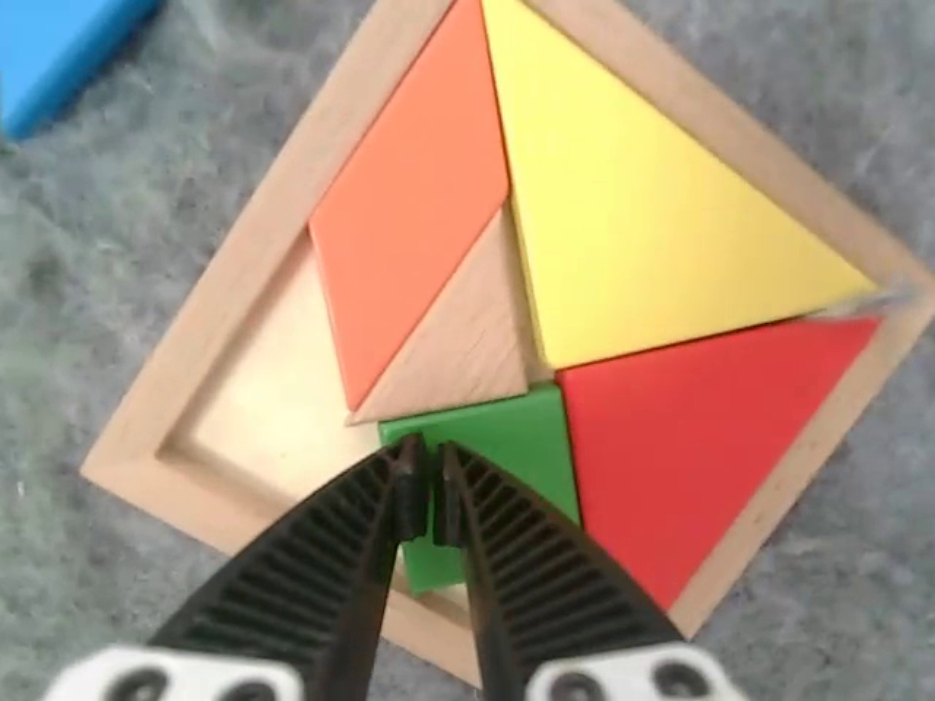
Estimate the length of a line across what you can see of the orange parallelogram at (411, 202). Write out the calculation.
Physical size: about 2.6 cm
Edge pixels: (349, 161), (473, 243)
Apparent size = sqrt((473 - 349)^2 + (243 - 161)^2) = 149 px
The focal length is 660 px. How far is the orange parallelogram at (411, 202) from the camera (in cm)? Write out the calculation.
Depth = focal length * physical size / apparent size = 660 * 2.6 / 149 = 11.5 cm
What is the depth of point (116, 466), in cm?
12.0
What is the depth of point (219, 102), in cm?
11.7
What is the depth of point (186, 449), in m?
0.12
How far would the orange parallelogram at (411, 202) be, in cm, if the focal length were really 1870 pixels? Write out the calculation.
Depth = focal length * physical size / apparent size = 1870 * 2.6 / 149 = 32.6 cm
